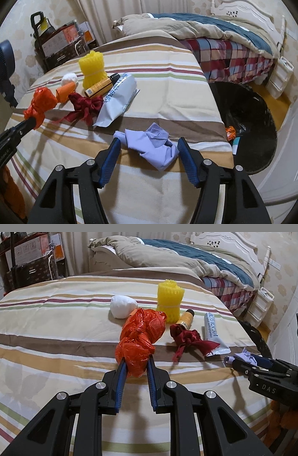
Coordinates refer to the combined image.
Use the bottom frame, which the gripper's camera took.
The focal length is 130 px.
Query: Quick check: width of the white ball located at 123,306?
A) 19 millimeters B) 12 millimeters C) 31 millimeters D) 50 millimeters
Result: D
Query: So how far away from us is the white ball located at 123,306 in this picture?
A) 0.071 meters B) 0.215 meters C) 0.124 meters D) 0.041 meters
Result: B
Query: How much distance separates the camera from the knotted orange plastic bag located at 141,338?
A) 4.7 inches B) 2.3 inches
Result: A
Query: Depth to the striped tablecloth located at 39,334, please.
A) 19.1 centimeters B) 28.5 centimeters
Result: A
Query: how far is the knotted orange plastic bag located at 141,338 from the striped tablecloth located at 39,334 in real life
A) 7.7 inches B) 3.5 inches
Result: A
